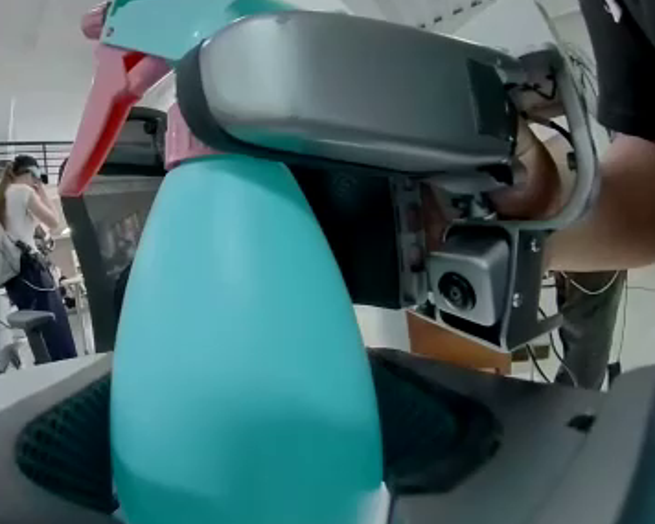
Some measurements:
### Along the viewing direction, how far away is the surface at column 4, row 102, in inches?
83.8 inches

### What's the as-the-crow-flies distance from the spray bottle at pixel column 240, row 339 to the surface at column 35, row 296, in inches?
59.4 inches

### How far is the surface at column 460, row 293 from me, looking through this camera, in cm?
11.8 centimeters

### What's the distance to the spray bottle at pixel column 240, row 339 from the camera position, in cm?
7.2 centimeters

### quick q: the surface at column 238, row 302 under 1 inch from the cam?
nope

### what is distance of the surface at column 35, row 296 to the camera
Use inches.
32.9 inches

